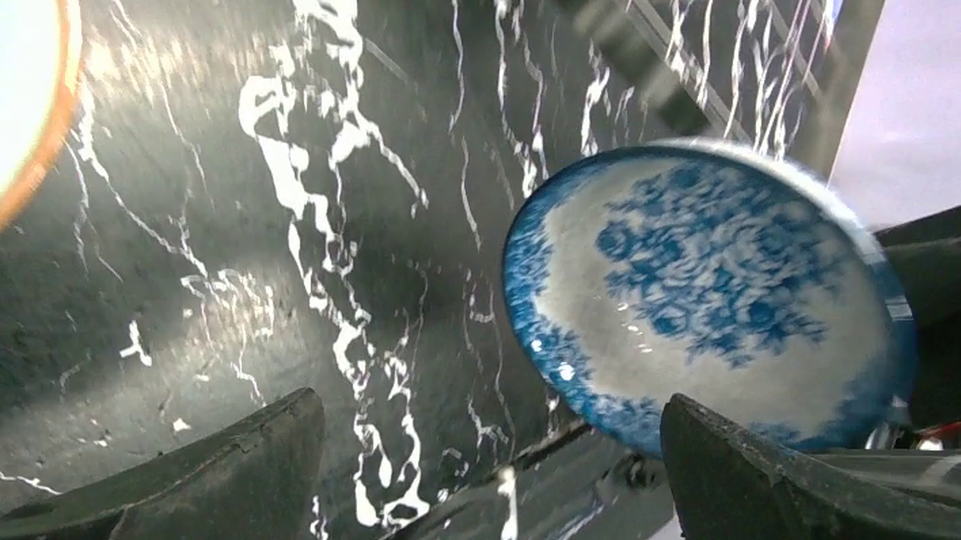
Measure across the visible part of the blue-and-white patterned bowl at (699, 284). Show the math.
Actual size ≈ 11.7 cm
Edge pixels: (507, 302), (900, 289)
Size in the image = √((900 − 507)² + (302 − 289)²) = 393 px
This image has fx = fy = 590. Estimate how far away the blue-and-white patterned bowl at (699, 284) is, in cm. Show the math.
Distance = focal length × actual size / size in the image = 590 × 11.7 / 393 = 17.6 cm
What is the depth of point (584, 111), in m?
0.337
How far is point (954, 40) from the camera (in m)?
0.523
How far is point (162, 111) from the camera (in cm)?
19.8
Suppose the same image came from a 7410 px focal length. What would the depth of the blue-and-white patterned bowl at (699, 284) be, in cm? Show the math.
Distance = focal length × actual size / size in the image = 7410 × 11.7 / 393 = 220.6 cm
